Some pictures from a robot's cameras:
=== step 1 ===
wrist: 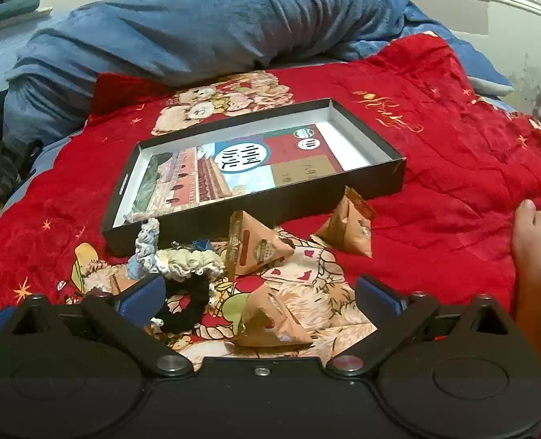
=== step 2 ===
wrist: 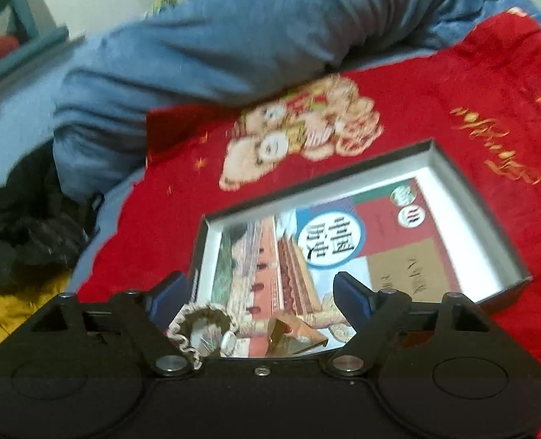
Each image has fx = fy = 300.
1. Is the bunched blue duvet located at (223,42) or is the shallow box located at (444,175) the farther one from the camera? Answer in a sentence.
Of the bunched blue duvet located at (223,42) and the shallow box located at (444,175), the more remote from the camera is the bunched blue duvet.
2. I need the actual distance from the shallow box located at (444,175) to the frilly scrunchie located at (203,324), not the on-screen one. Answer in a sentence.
The direct distance between the shallow box located at (444,175) and the frilly scrunchie located at (203,324) works out to 0.324m.
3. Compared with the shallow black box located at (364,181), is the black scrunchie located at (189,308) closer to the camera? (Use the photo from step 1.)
yes
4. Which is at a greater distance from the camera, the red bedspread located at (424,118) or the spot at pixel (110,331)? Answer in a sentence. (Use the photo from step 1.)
In terms of distance to the camera, between the red bedspread located at (424,118) and the spot at pixel (110,331) the larger belongs to the red bedspread located at (424,118).
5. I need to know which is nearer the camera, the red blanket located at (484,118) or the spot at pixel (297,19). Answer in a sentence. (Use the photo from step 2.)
Between the spot at pixel (297,19) and the red blanket located at (484,118), the nearer to the camera turns out to be the red blanket located at (484,118).
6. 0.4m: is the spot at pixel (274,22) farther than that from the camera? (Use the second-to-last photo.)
yes
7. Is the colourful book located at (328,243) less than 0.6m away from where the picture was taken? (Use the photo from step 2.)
yes
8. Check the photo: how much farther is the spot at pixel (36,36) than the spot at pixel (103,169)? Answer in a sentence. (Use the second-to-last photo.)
The depth offset of the spot at pixel (36,36) relative to the spot at pixel (103,169) is 0.074m.
